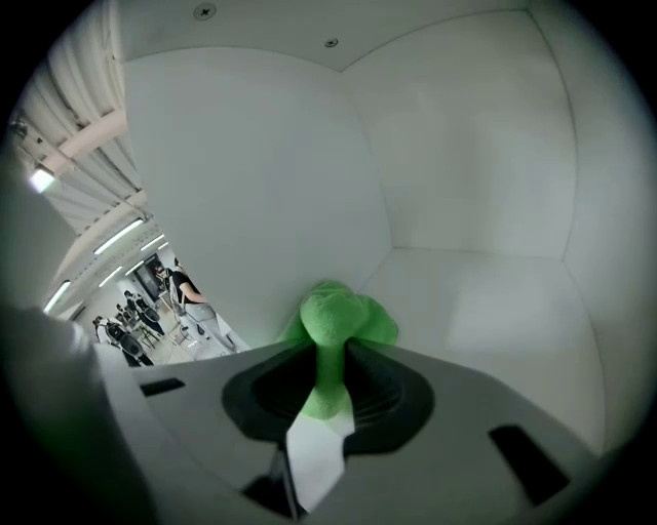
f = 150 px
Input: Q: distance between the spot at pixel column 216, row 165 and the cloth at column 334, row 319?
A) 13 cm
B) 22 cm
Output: A
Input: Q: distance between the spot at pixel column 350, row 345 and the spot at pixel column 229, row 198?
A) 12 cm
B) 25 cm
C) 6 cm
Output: A
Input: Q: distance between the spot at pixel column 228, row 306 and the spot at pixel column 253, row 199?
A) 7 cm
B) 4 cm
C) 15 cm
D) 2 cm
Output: A
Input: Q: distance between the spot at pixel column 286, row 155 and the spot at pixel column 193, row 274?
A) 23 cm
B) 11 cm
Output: B
